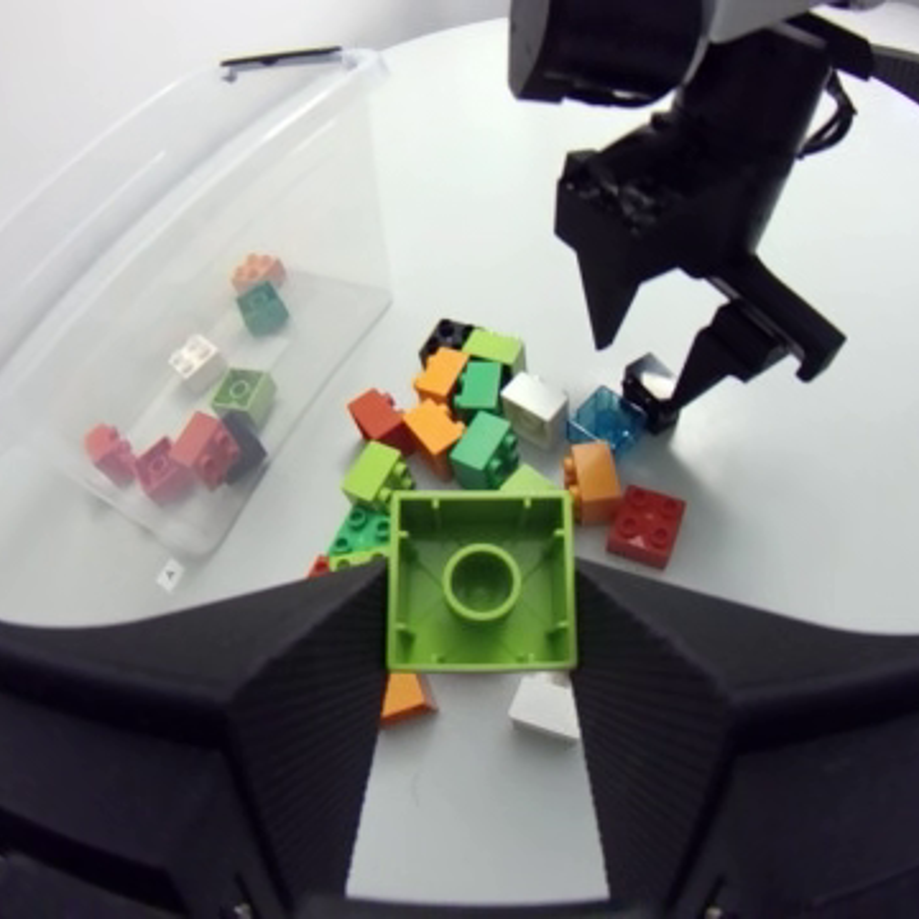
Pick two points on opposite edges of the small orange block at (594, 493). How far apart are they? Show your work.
Actual size: about 3.9 cm
Endpoints: (583, 446), (602, 522)
Apparent size = sqrt((602 - 583)^2 + (522 - 446)^2) = 78 px
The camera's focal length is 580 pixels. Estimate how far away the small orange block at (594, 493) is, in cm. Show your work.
Distance from the camera = focal length * actual size / apparent size = 580 * 3.9 / 78 = 29.0 cm
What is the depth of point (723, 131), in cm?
18.1
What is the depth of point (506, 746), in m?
0.231
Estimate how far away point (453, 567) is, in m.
0.093
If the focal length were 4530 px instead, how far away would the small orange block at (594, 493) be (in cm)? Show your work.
Distance from the camera = focal length * actual size / apparent size = 4530 * 3.9 / 78 = 226.5 cm
